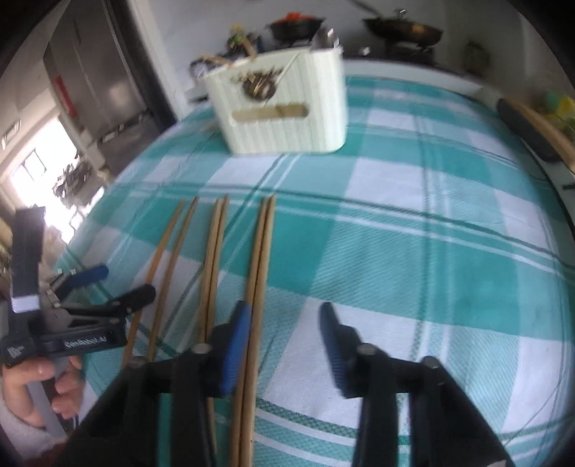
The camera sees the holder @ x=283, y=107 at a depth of 20.6 cm.
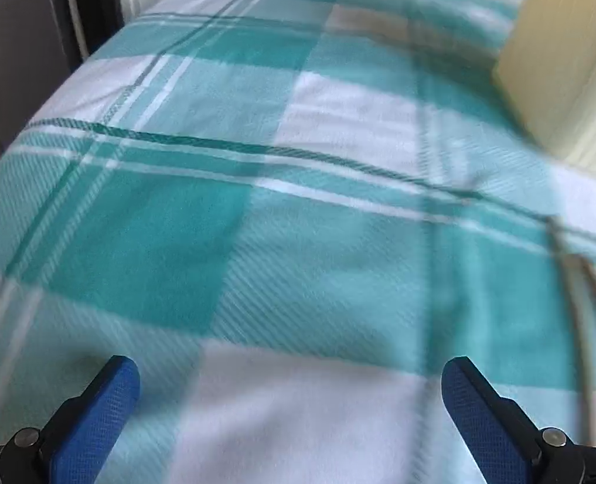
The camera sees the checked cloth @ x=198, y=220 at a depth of 14.7 cm.
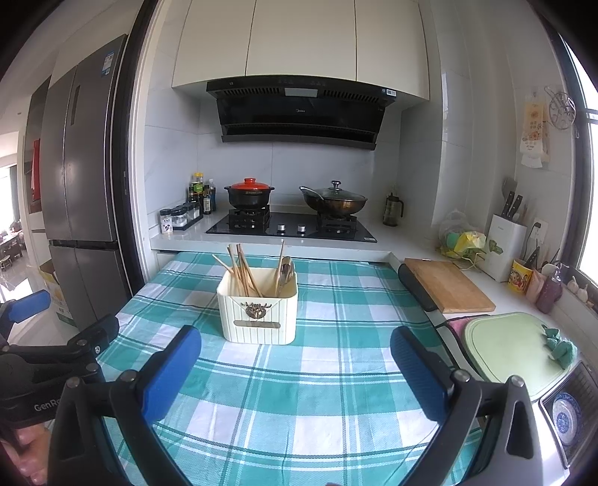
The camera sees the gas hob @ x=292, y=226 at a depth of 110.3 cm.
